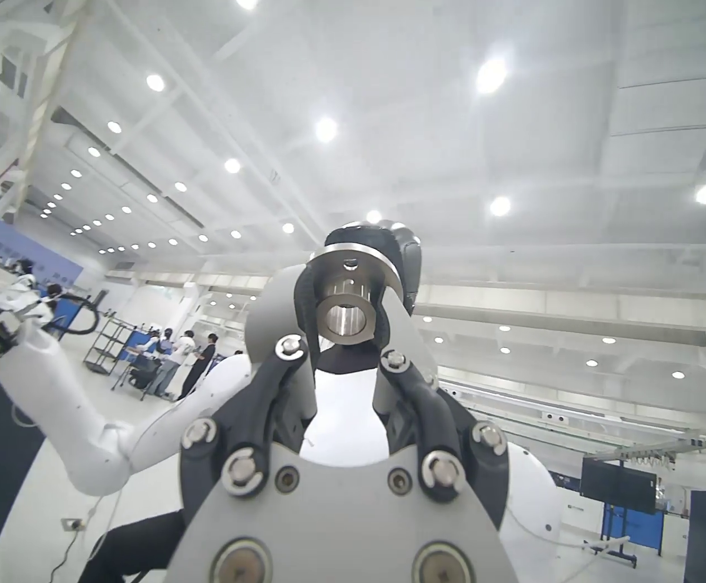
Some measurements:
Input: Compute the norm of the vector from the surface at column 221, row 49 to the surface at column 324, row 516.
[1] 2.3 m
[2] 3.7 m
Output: 2
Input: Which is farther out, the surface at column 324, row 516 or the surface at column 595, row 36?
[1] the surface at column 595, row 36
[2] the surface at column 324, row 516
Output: 1
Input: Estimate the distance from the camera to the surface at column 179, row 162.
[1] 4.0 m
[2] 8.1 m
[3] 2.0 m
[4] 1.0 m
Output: 1
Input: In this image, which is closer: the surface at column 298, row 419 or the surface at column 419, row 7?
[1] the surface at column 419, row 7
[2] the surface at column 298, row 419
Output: 2
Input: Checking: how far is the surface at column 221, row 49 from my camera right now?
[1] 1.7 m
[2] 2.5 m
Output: 2
